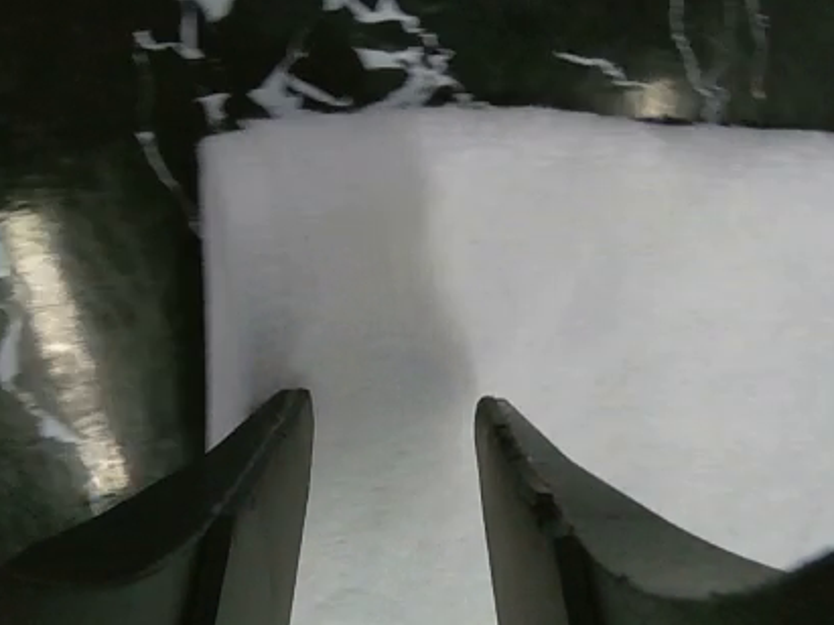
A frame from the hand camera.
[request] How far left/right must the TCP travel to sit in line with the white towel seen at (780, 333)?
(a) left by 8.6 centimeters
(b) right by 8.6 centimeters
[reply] (b) right by 8.6 centimeters
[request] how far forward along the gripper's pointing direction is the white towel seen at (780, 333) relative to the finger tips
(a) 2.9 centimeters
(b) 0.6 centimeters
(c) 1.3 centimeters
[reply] (a) 2.9 centimeters
